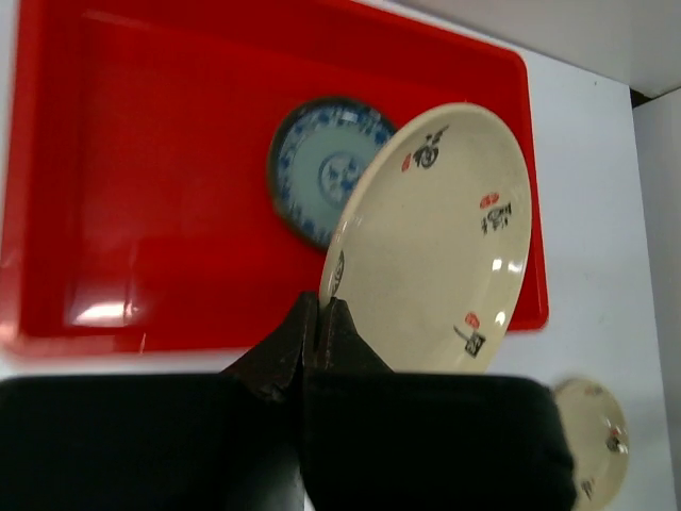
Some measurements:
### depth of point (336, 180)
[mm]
I'd estimate 386 millimeters.

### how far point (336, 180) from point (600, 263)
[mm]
Approximately 414 millimeters.

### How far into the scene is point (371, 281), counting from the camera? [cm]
It's about 17.5 centimeters away.

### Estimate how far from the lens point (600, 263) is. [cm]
Around 57.2 centimeters.

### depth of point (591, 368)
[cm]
Point (591, 368) sits about 53.7 centimeters away.

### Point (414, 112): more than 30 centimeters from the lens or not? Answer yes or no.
yes

